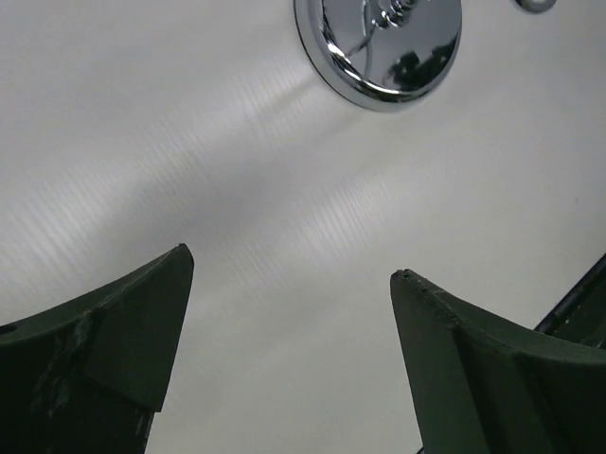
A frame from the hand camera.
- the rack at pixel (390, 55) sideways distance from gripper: 72 mm to the right.
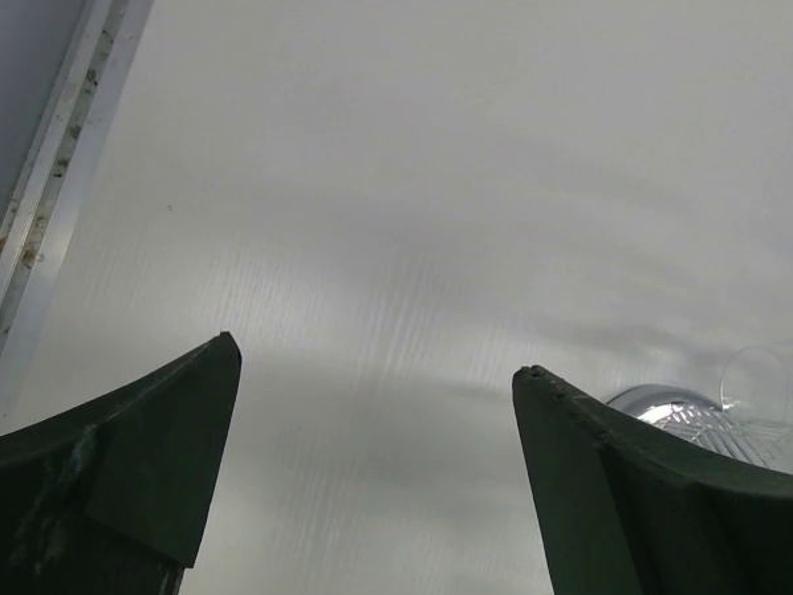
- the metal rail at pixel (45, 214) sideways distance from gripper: 206 mm to the left.
